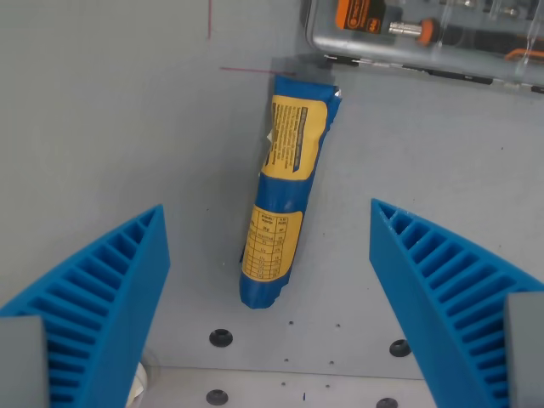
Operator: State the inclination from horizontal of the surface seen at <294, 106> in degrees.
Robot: 26°.
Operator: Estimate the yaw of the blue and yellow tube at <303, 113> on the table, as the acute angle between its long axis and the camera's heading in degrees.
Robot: 14°.
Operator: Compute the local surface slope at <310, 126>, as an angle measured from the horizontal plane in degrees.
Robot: 5°.
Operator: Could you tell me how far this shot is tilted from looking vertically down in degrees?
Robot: 25°.
